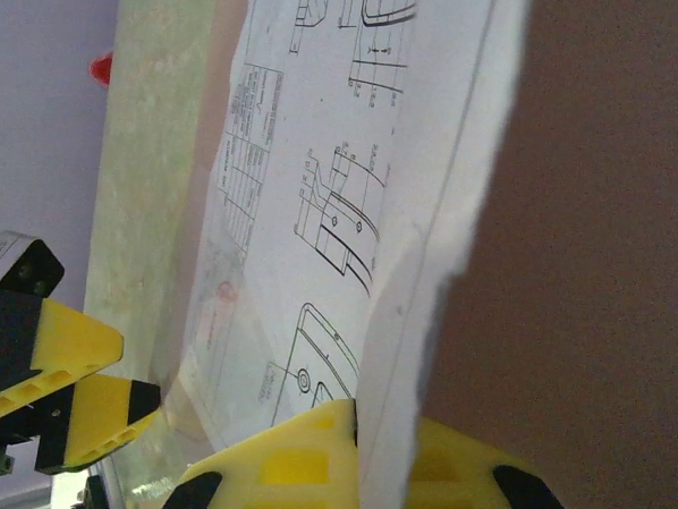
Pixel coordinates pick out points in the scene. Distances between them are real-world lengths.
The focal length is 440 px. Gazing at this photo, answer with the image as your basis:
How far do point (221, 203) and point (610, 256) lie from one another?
0.173 metres

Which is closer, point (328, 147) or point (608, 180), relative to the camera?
point (608, 180)

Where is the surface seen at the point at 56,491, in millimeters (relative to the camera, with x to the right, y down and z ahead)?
(-376, 315, 594)

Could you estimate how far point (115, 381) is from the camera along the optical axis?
0.939 ft

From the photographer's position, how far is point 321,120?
0.147 meters

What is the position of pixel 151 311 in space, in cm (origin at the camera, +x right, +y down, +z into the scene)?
(-12.6, 3.8, 29.9)

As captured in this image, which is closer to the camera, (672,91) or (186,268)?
(672,91)

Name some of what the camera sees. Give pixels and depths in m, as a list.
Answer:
- sheet (323, 146): 0.146 m
- brown folder (595, 260): 0.075 m

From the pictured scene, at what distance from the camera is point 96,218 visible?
441 mm

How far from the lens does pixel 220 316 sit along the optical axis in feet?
0.690

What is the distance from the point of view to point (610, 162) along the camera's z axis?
7.3 cm

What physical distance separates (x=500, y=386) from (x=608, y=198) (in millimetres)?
41

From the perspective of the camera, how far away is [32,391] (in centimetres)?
20.4

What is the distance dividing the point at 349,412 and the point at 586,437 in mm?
43

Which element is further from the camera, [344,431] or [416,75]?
[416,75]

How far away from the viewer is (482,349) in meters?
0.090

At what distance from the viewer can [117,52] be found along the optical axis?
382 mm

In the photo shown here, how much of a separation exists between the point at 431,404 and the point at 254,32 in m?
0.166
